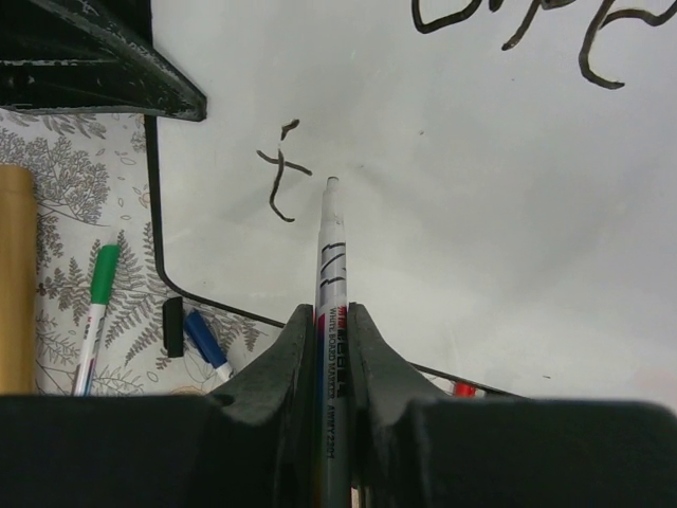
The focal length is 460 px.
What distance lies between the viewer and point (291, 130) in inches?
7.62

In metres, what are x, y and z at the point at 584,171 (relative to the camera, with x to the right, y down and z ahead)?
(0.096, -0.032, 0.179)

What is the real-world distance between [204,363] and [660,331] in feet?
0.918

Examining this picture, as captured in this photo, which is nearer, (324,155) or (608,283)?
(324,155)

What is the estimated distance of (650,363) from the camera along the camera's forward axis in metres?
0.268

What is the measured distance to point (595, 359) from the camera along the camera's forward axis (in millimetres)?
276

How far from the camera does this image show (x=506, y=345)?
283 millimetres

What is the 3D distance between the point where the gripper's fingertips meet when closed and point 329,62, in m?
0.092

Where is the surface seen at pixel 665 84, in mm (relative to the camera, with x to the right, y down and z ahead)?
(106, -55, 149)

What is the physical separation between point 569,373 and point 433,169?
18.7 centimetres

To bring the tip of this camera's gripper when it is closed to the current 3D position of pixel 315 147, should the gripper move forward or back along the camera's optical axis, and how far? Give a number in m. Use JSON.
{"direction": "forward", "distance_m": 0.048}

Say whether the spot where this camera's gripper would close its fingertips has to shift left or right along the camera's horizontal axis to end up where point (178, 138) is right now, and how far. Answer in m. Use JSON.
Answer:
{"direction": "left", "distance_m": 0.071}

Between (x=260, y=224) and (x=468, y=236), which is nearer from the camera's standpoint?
(x=468, y=236)

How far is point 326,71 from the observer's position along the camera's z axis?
0.558ft

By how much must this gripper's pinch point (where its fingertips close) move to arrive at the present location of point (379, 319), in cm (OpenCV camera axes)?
(2.8, 2.1, 14.0)

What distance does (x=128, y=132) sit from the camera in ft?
1.131

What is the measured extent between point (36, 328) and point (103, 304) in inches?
1.86

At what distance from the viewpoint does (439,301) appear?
0.262 m

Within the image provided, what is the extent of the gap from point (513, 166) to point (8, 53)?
0.197 metres

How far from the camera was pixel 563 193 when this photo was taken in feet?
0.620

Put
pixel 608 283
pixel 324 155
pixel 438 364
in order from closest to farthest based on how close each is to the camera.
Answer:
pixel 324 155, pixel 608 283, pixel 438 364

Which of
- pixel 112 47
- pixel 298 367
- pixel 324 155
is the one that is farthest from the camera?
pixel 324 155

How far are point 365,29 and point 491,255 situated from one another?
0.403 ft

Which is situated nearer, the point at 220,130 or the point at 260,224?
the point at 220,130

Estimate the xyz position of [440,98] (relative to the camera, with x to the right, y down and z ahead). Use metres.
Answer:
(0.038, -0.057, 0.169)

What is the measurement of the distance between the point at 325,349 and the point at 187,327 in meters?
0.244

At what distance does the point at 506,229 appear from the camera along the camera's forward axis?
21.0 centimetres
